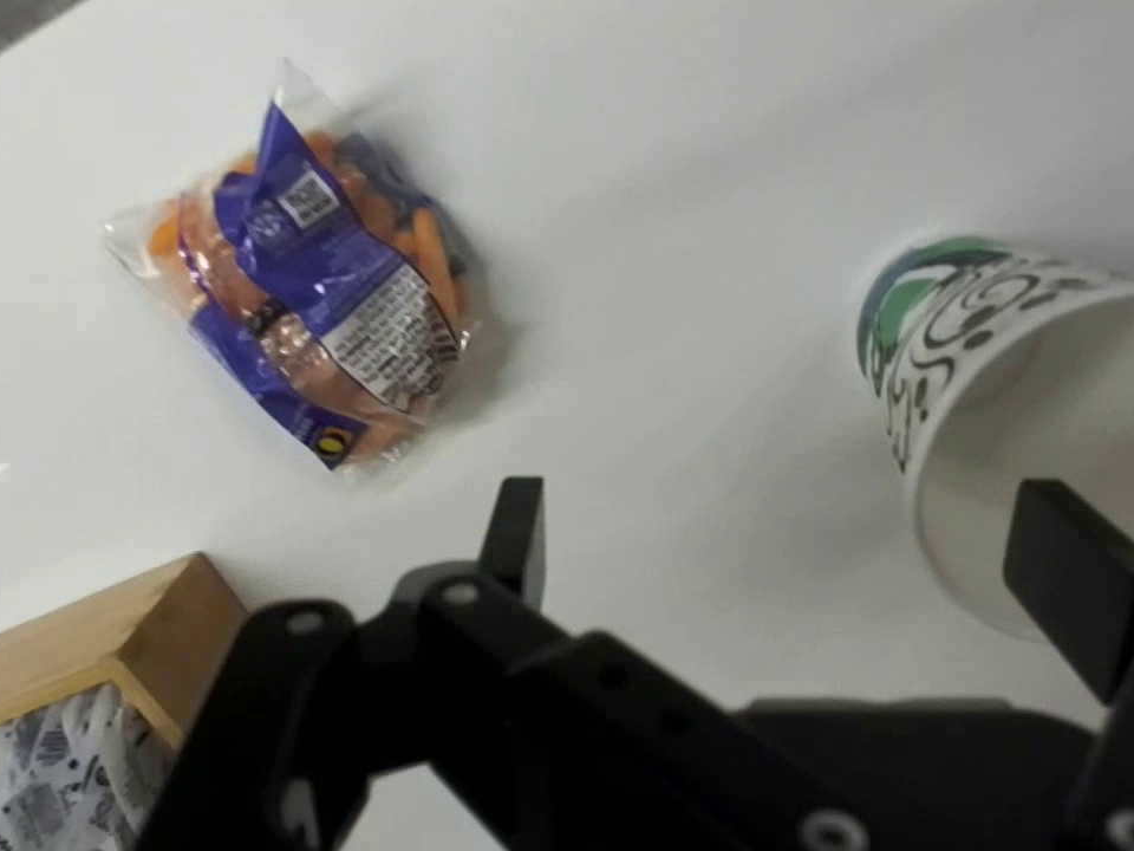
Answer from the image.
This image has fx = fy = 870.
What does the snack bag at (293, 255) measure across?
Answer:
roughly 9.1 centimeters
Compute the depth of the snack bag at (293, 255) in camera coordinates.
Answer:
roughly 25.1 centimeters
